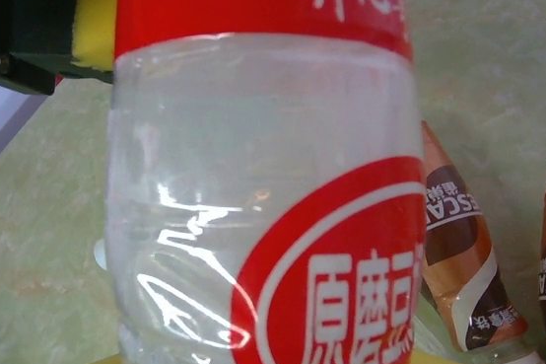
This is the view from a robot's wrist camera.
- What move do the gripper fingers need, in their own frame, to reach the red label near (332,305) (m)?
- 0.008 meters to the right / 0.041 meters up / 0.032 meters back
